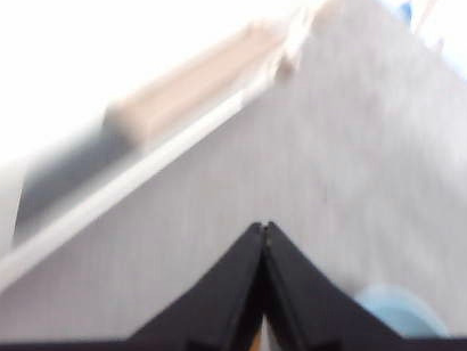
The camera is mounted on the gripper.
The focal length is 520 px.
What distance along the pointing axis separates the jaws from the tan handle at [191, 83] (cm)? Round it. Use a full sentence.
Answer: The approach depth from the fingertips to the tan handle at [191, 83] is about 19 cm.
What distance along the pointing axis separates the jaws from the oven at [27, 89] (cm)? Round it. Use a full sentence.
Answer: The approach depth from the fingertips to the oven at [27, 89] is about 13 cm.
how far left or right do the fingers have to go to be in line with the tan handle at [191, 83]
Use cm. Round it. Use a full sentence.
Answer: The left-right offset of the tan handle at [191, 83] with respect to the end effector is 4 cm to the left.
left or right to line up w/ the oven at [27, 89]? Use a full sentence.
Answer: To line up with the oven at [27, 89], the gripper must shift left.
